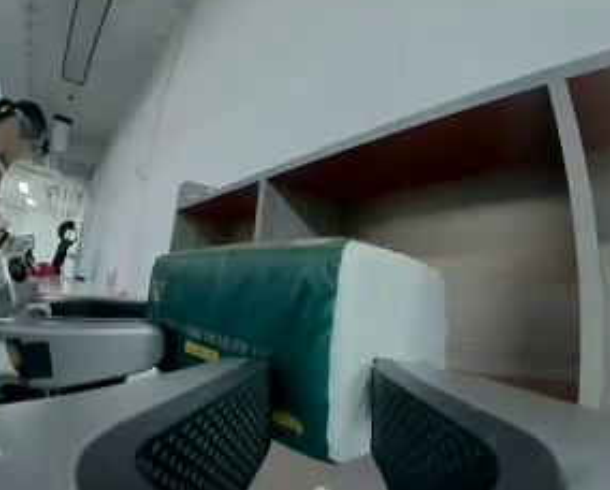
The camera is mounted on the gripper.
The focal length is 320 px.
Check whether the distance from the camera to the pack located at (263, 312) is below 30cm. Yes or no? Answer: yes
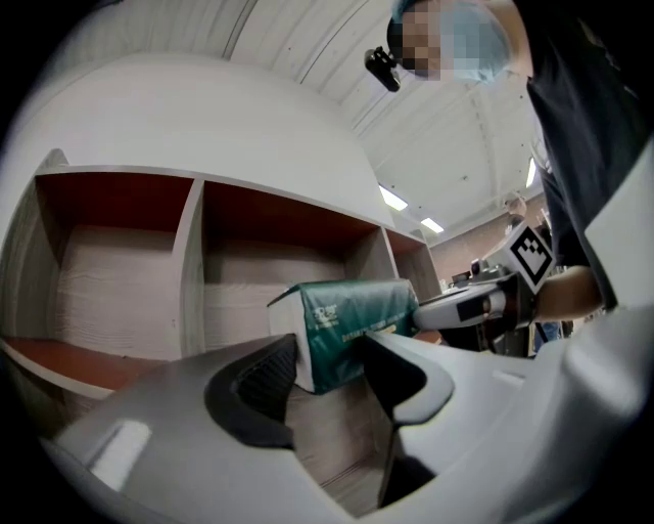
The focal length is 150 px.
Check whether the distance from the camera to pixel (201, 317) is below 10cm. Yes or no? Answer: no
